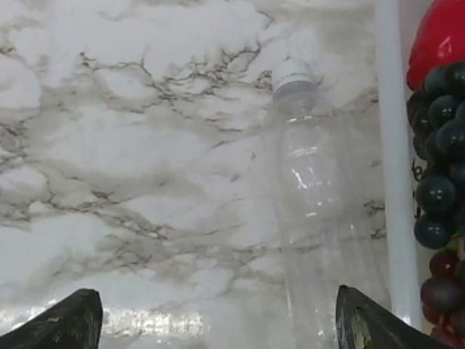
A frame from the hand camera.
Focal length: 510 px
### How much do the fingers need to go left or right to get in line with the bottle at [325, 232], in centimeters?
Probably 7.1 centimeters to the right.

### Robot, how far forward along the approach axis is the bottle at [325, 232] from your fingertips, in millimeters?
155 millimeters or so.

